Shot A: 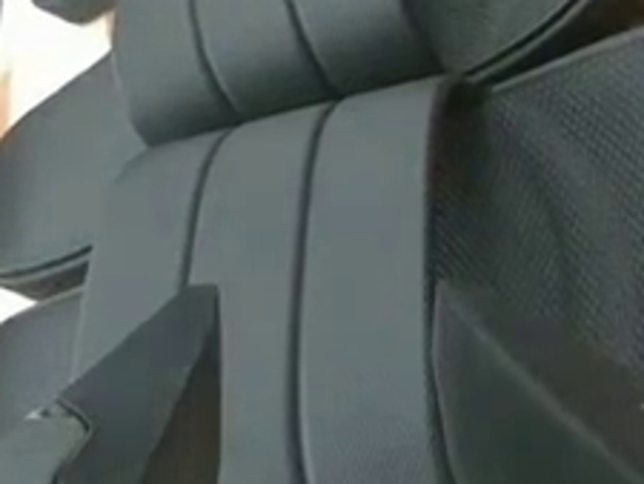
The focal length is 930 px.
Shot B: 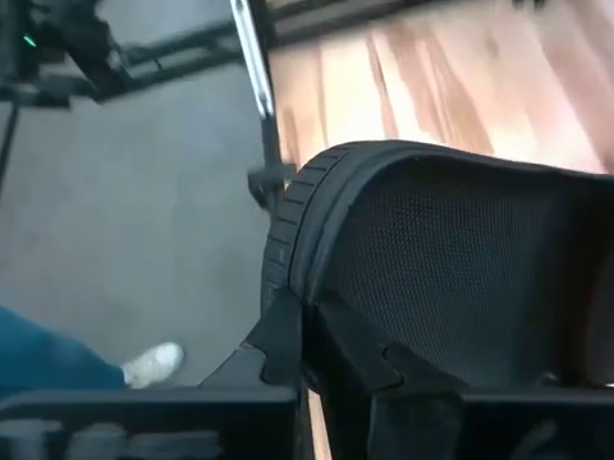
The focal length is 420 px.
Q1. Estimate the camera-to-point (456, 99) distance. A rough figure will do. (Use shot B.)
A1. Looks like 51 centimeters.

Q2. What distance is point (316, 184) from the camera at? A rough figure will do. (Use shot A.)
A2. Point (316, 184) sits about 17 centimeters away.

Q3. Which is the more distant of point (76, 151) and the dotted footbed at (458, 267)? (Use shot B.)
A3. Point (76, 151), it's more distant.

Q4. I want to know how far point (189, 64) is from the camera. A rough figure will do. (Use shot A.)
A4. About 22 centimeters from the camera.

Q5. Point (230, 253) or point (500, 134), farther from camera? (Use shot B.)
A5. Point (230, 253) is further.

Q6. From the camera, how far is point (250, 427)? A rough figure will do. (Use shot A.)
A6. It's 16 centimeters away.

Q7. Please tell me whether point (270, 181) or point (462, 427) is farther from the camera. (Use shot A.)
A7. Point (270, 181) sits farther back.

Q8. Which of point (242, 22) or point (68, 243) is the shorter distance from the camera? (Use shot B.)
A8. I'd say point (242, 22).

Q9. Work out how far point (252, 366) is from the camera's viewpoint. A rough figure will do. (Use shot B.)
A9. The depth is 6 centimeters.

